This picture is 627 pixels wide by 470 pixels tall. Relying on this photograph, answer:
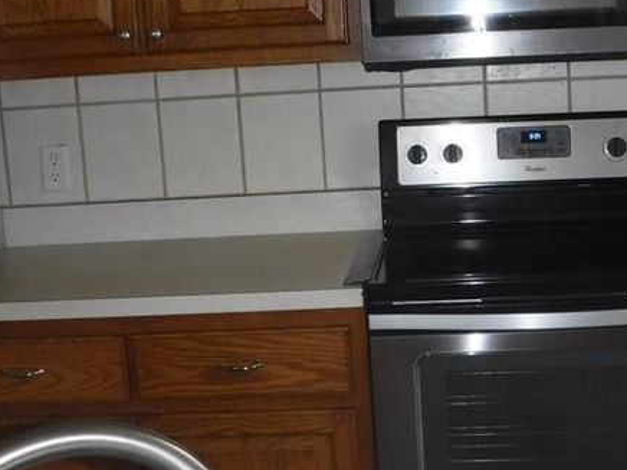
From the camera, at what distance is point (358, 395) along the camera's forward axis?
6.93 feet

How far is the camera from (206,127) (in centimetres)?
261

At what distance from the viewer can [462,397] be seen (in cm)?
206

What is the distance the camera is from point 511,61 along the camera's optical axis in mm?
2167

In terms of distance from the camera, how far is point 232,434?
2.17 m

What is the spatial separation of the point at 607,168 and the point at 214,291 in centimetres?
98

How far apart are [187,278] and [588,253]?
0.85 m

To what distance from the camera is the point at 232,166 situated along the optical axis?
8.58 feet

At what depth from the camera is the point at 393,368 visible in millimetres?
2060

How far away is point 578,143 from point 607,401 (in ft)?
2.23

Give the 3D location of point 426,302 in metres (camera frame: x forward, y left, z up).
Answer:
(2.02, -0.22, -0.13)

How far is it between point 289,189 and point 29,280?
651 mm

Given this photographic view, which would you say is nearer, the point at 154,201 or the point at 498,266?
the point at 498,266

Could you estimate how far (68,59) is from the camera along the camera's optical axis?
2.36 meters

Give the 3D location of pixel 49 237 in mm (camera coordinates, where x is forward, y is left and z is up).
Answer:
(2705, 657, -6)

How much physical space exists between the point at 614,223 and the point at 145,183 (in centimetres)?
114

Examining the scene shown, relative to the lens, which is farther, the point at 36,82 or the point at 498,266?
the point at 36,82

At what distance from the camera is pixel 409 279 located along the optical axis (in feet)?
6.77

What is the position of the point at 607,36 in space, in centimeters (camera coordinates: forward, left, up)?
(212, -60, 40)

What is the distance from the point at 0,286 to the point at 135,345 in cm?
35
